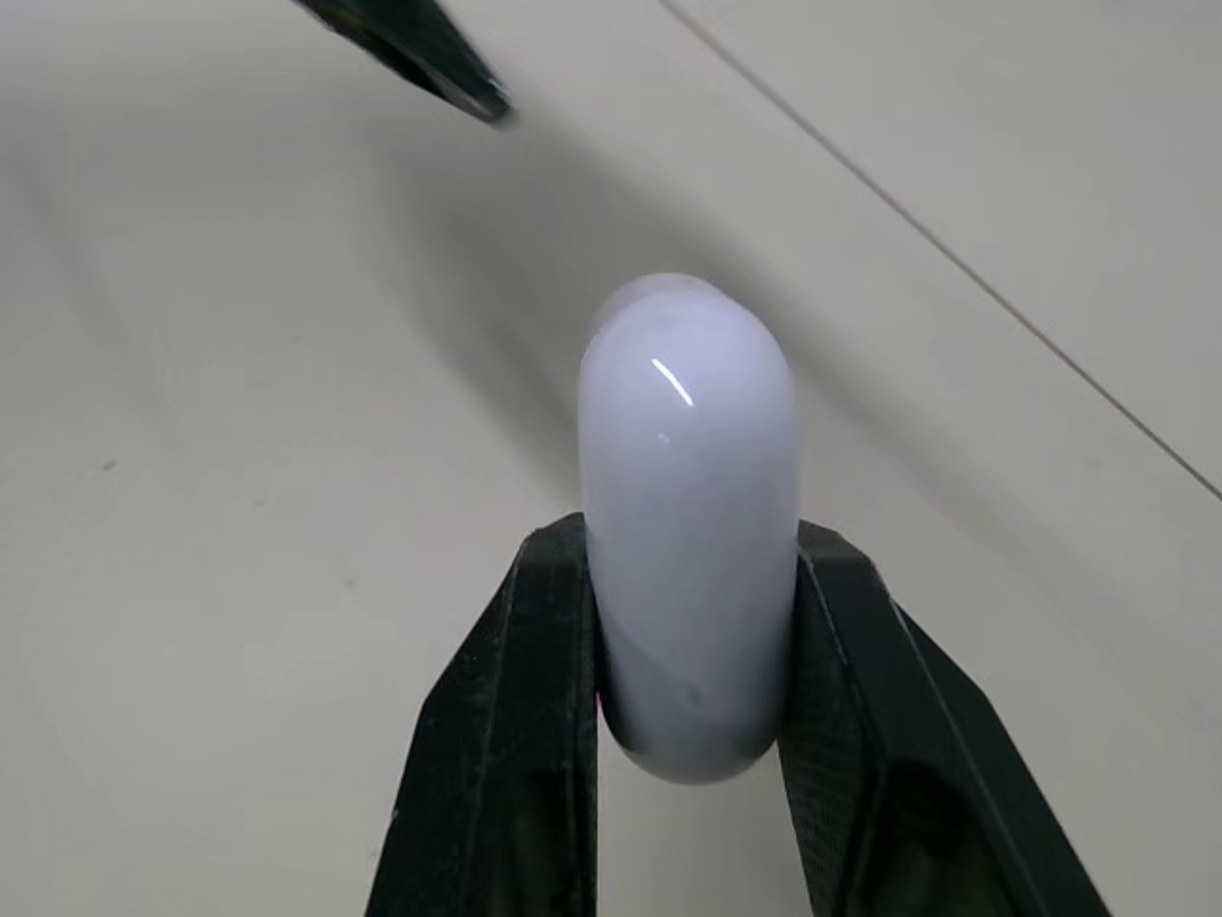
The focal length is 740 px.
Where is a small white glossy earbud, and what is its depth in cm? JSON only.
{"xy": [690, 405], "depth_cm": 6.7}
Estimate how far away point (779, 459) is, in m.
0.07
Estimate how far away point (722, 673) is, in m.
0.07
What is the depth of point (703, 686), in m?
0.07
